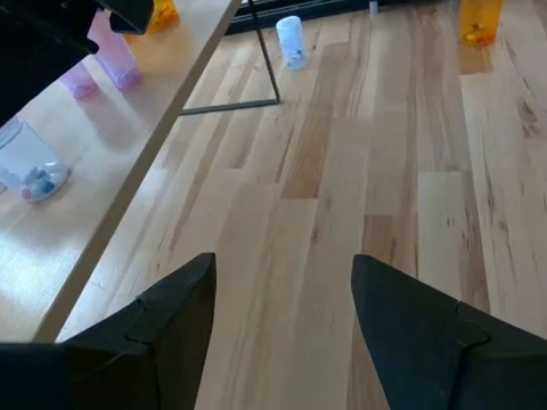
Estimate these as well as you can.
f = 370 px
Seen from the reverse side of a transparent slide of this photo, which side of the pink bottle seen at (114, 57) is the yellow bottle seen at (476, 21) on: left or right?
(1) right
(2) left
2
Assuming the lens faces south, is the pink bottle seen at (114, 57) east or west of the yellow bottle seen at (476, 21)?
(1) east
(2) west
1
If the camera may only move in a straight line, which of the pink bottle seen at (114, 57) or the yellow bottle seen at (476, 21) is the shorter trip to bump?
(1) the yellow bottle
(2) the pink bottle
2
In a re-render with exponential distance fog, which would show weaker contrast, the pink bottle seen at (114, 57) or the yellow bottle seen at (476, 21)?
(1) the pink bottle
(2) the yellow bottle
2
